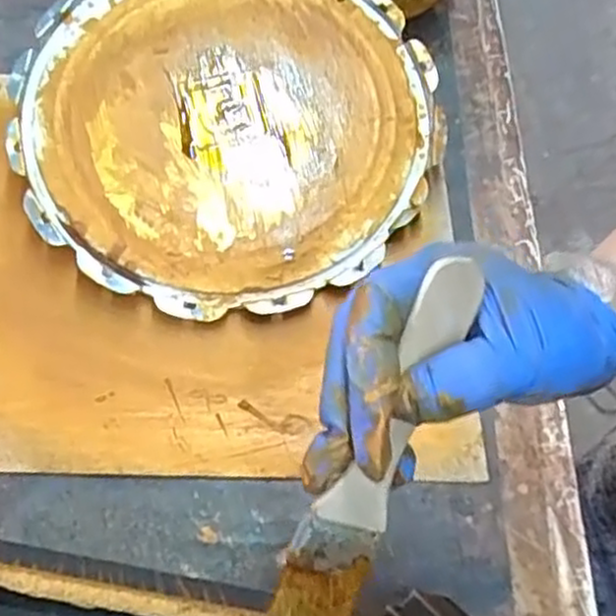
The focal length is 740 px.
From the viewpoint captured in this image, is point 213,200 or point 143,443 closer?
point 143,443

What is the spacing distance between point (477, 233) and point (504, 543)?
20.9 centimetres

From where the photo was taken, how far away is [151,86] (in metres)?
0.527

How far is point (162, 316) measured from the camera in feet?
1.610

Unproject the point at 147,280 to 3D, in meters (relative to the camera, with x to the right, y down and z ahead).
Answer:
(-0.108, -0.018, 0.489)

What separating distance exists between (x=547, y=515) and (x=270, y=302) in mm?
207

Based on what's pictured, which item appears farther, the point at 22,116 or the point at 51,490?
the point at 22,116

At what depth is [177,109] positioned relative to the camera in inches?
20.71

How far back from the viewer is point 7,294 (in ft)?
1.613

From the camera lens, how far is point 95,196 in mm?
500

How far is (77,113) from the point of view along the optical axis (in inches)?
20.30

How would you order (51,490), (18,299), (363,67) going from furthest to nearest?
1. (363,67)
2. (18,299)
3. (51,490)

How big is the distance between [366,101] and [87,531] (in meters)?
0.347

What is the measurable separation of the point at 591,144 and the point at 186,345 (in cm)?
118.1

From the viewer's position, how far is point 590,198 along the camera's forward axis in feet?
4.563

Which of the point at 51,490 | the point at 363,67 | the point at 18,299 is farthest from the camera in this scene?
the point at 363,67

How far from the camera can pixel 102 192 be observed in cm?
50.0

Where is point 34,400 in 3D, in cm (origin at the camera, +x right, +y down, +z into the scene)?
(-17.4, 5.9, 46.4)

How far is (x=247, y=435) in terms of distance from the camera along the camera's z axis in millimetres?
466

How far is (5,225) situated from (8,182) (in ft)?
0.114

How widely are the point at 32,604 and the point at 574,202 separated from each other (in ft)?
4.324

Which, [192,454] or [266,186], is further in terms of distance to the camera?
[266,186]

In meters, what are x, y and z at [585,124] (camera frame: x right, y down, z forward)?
(0.530, -0.355, 1.464)
